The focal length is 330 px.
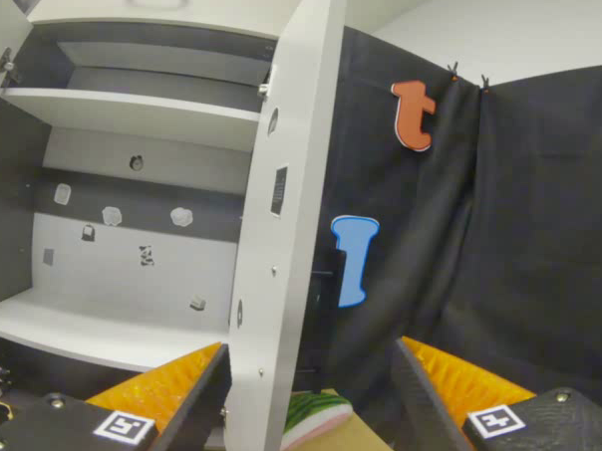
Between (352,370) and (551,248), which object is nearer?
(551,248)

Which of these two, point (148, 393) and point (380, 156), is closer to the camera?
point (148, 393)

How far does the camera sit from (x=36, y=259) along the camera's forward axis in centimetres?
51.9

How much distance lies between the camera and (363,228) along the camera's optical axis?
859 millimetres

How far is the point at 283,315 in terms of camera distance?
0.18 meters

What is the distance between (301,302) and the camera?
0.18m

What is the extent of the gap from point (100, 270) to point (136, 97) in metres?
0.41

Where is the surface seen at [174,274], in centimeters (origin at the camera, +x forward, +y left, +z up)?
(61.5, 26.0, -11.6)

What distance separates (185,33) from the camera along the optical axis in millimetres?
406

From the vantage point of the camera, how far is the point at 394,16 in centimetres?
161.8

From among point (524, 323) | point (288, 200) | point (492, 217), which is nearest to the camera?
point (288, 200)

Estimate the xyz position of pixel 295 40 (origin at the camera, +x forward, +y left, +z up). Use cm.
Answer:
(27.4, 0.6, 21.4)

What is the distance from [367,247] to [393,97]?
509 millimetres

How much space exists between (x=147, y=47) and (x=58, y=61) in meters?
0.23

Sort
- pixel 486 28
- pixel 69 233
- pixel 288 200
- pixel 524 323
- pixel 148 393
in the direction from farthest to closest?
pixel 486 28, pixel 524 323, pixel 69 233, pixel 288 200, pixel 148 393

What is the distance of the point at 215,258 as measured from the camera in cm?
63.6

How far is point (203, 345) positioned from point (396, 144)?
760 millimetres

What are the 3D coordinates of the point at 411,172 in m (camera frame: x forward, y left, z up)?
(0.891, -0.327, 0.176)

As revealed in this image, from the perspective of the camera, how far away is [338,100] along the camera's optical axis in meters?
0.80

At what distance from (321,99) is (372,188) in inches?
27.46

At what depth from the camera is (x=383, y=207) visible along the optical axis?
2.853 ft

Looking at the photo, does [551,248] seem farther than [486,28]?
No

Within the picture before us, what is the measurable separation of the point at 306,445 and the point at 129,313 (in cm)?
55.3
